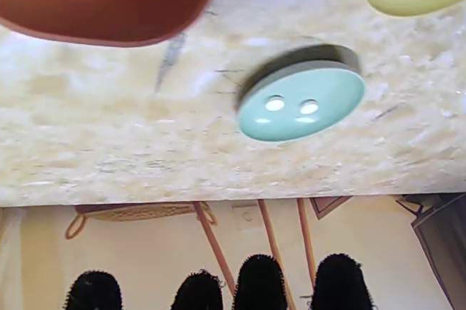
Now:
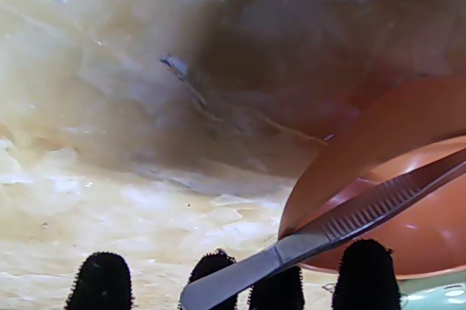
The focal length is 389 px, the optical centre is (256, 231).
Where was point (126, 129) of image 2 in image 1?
out of view
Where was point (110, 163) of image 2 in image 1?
out of view
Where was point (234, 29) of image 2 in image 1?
out of view
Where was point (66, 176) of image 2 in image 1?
out of view
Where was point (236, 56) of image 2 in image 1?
out of view
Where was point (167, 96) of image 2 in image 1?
out of view
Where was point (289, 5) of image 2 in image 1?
out of view
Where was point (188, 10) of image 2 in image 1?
out of view
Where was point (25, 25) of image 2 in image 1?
out of view
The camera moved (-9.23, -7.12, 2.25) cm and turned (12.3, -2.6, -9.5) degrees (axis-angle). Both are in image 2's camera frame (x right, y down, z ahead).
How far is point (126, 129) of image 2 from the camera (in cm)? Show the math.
In image 1: out of view, so can't triangulate
Depth by eye: about 13.3 cm
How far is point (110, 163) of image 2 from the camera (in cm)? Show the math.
In image 1: out of view, so can't triangulate
Depth by eye: about 15.0 cm
